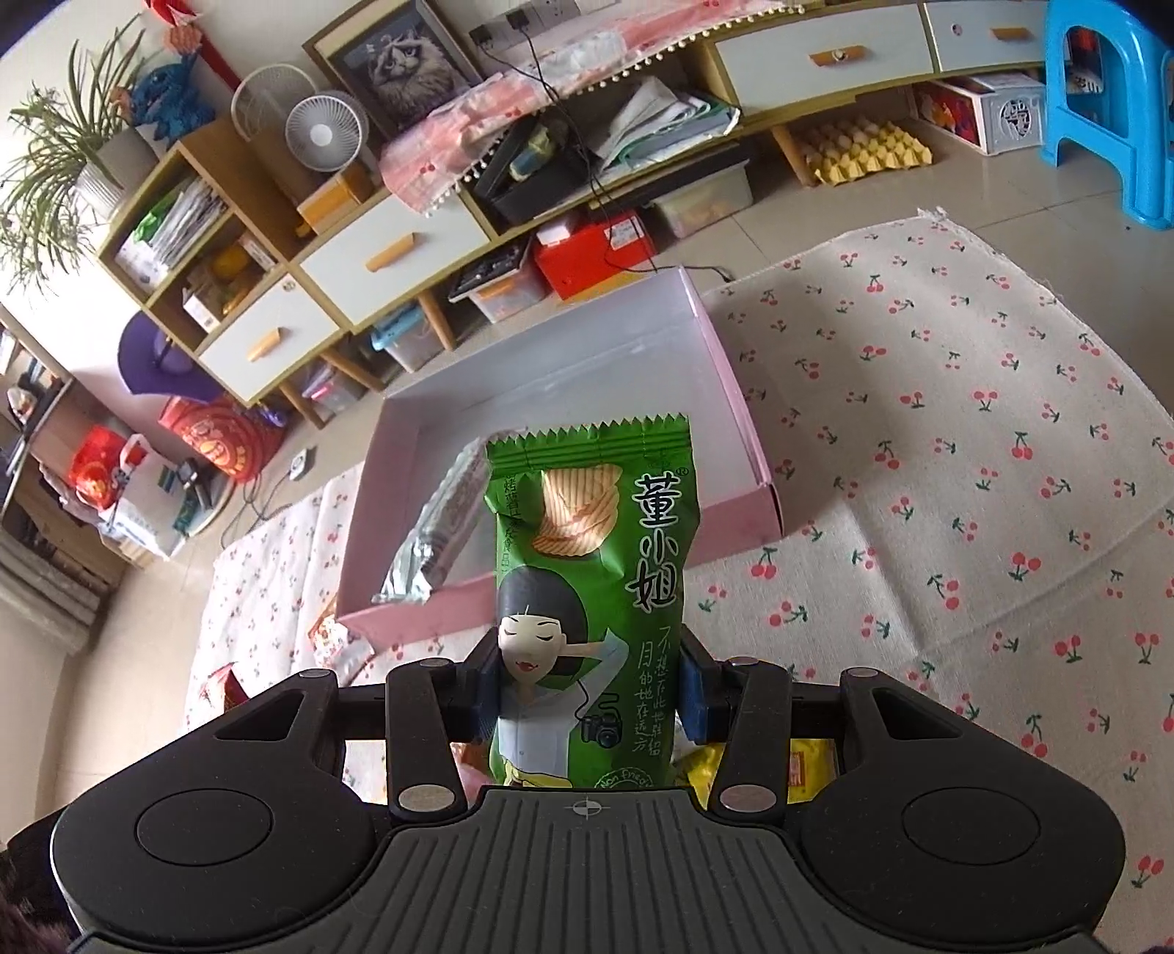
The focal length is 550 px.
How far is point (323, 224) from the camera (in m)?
0.889
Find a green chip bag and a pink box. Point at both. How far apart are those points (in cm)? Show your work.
Green chip bag: pixel (596, 508), depth ≈ 11.9 cm
Pink box: pixel (642, 349), depth ≈ 37.4 cm
Offset across the image ≈ 11.6 cm
Depth offset = 37.4 − 11.9 = 25.5 cm
Distance = √(offset across the image² + depth offset²) = √(11.6² + 25.5²) = 28.0 cm
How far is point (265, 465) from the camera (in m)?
1.384
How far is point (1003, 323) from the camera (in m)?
0.242
